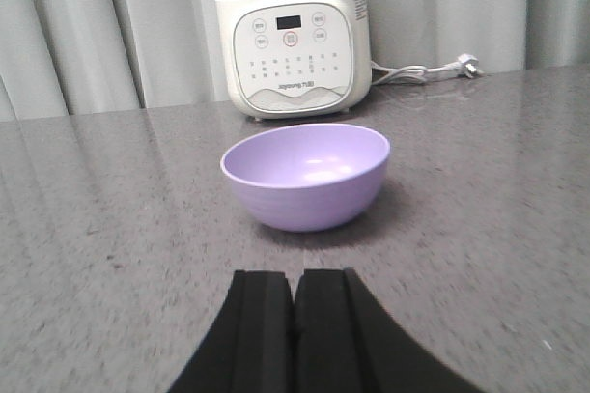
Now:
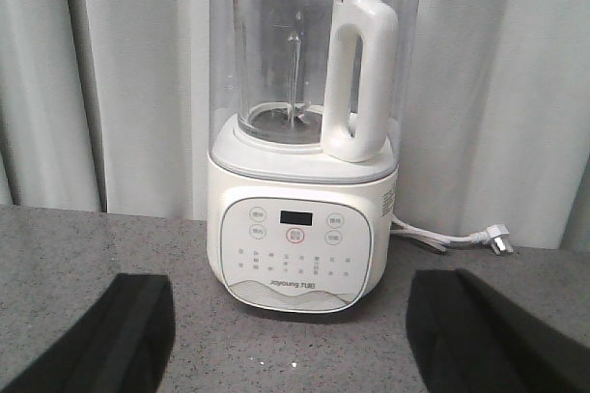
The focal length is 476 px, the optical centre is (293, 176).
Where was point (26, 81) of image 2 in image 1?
[69, 1]
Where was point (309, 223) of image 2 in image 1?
[299, 25]
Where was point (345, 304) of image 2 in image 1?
[340, 97]
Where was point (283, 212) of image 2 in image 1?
[278, 19]
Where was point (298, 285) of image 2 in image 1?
[300, 85]
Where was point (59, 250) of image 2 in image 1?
[112, 126]
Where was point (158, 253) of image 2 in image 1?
[191, 117]
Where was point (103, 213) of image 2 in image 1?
[143, 109]
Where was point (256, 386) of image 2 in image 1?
hidden
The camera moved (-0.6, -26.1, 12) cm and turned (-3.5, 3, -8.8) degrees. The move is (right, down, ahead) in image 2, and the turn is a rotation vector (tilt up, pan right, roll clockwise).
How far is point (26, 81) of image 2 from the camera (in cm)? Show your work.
Match in image 1: (69, 1)
Lens distortion: small
Corrected for the turn = (69, 1) rotated by (3.5, -3, 8.8) degrees = (65, -74)
Disparity in y = -74 - 81 = -155 px
Pixels from centre = -74 - 176 = -250 px
Depth = (focal length * move down - pixels from centre * move ahead) / disparity = (476 * (-26.1) - (-250) * 12) / (-155) = (-12423.6 - (-3000)) / (-155) = -9423.6 / (-155) = 60.8 cm
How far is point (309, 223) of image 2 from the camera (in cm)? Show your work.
Match in image 1: (299, 25)
Lens distortion: small
Corrected for the turn = (299, 25) rotated by (3.5, -3, 8.8) degrees = (300, -7)
Disparity in y = -7 - 223 = -230 px
Pixels from centre = -7 - 176 = -183 px
Depth = (focal length * move down - pixels from centre * move ahead) / disparity = (476 * (-26.1) - (-183) * 12) / (-230) = (-12423.6 - (-2196)) / (-230) = -10227.6 / (-230) = 44.5 cm
